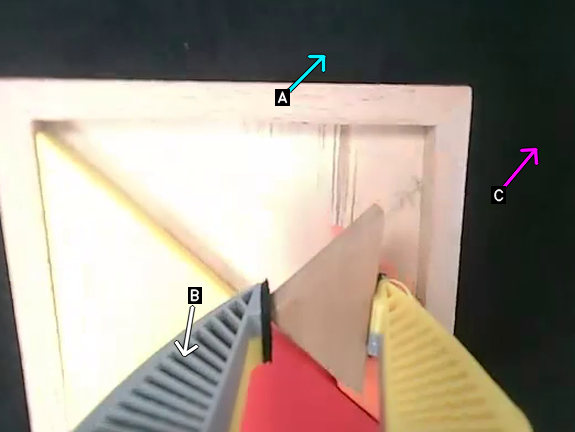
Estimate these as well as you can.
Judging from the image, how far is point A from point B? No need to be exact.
About 8 cm apart.

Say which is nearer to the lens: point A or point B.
Point B is in front.

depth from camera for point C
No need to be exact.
It's roughly 14 cm from the lens.

